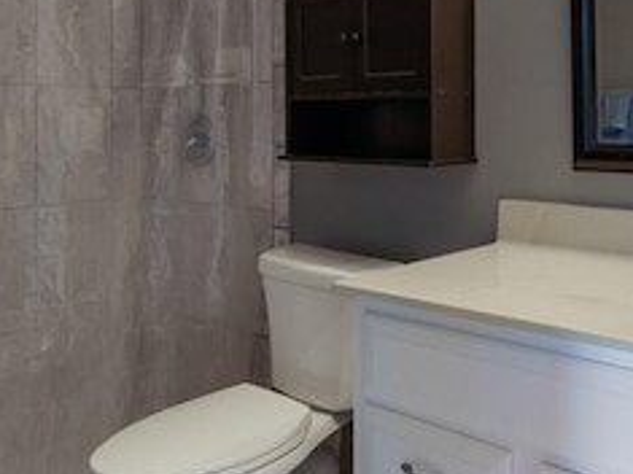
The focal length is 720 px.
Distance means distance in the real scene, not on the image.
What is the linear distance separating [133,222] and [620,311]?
157 centimetres

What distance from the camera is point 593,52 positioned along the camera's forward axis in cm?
142

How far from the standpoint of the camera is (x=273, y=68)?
2141mm

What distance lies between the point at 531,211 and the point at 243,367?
1.09 m

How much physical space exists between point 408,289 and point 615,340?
387 mm

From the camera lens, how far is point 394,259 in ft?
6.34

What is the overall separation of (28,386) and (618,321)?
1678mm

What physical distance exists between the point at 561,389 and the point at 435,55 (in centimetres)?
85

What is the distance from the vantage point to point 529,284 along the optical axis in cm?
124

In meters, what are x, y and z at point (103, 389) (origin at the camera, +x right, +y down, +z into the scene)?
(-0.55, 0.40, 2.31)

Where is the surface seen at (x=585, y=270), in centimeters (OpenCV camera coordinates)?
(51, 6, 132)

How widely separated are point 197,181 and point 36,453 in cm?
80

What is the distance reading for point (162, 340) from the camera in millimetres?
2329

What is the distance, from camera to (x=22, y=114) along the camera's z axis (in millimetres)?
2099

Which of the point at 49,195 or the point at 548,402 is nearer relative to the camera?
the point at 548,402

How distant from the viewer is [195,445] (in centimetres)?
165

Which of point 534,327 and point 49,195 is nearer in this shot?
point 534,327

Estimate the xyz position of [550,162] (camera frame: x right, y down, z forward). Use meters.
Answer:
(0.53, -0.16, 1.55)

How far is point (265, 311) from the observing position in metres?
2.29

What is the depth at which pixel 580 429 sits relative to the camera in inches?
39.3
